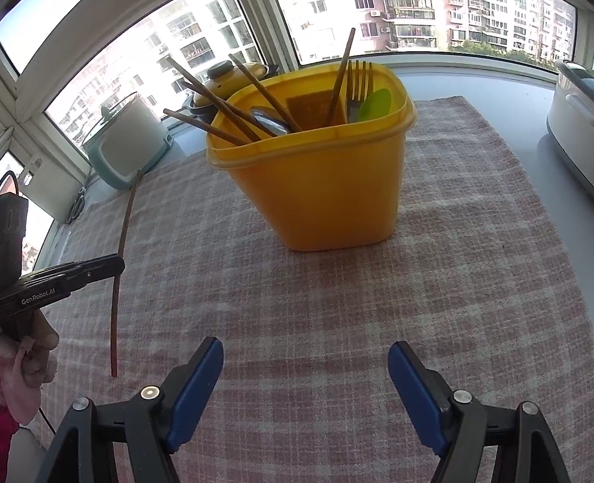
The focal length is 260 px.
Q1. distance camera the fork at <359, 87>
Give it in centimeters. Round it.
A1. 20 centimeters

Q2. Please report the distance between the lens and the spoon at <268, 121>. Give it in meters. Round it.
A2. 0.21 meters

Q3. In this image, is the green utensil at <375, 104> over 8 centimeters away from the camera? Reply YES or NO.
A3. YES

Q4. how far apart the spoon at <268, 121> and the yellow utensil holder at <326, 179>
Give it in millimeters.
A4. 86 millimeters

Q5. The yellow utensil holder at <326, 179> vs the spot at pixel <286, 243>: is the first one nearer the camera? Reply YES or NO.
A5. YES

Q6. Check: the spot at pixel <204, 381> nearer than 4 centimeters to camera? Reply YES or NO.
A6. NO

